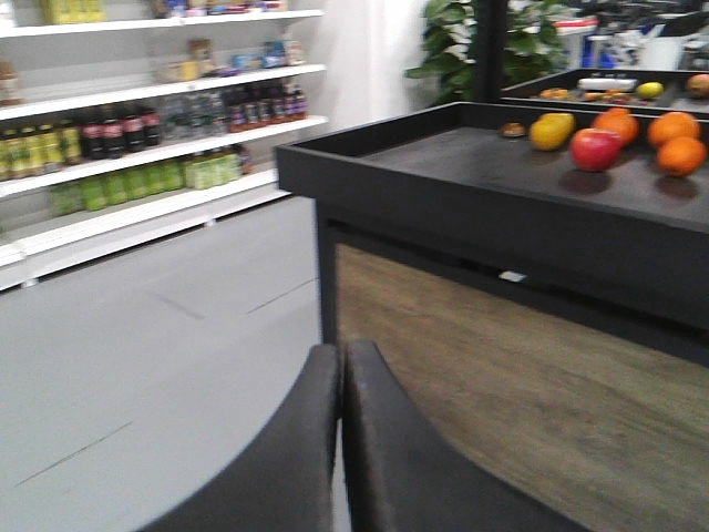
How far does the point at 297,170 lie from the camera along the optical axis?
45.56 inches

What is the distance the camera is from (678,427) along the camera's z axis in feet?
2.663

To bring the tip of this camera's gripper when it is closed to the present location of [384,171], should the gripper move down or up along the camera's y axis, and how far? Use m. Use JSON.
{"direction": "up", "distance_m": 0.159}

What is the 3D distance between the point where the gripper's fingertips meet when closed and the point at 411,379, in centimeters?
112.3

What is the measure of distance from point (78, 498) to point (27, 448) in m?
0.268

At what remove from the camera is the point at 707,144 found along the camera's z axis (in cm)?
123.1

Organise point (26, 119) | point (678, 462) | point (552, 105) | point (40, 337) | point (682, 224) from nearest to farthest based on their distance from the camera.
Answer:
point (682, 224), point (678, 462), point (552, 105), point (40, 337), point (26, 119)

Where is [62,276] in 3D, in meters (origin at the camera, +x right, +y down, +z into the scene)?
(-1.208, 0.145, 2.388)

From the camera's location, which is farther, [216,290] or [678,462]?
[216,290]

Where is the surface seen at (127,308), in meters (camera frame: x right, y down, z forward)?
(-0.813, 0.250, 2.094)

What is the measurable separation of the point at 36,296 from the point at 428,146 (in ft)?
5.684

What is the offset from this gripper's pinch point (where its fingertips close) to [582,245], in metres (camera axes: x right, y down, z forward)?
(0.336, -0.027, 0.650)

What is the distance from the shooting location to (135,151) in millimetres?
2690

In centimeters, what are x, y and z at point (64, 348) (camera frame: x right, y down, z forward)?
(-93.3, 35.6, 186.1)

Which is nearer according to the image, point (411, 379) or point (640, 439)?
point (640, 439)

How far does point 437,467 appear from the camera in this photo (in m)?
0.072

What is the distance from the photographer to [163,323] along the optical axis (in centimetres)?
198.1

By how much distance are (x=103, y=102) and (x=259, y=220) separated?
36.48 inches

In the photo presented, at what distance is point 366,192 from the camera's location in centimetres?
103.7

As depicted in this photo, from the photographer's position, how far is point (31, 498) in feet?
4.190

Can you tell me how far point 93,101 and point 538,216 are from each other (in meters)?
2.235

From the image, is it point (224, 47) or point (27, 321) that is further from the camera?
point (224, 47)

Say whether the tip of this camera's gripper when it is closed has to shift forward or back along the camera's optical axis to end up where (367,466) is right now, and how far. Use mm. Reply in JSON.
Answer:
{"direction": "back", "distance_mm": 40}

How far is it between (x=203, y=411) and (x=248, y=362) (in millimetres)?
238

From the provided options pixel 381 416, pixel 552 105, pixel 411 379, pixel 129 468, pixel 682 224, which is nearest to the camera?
pixel 381 416

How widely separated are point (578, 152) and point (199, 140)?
85.15 inches

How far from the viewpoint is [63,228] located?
249.2 cm
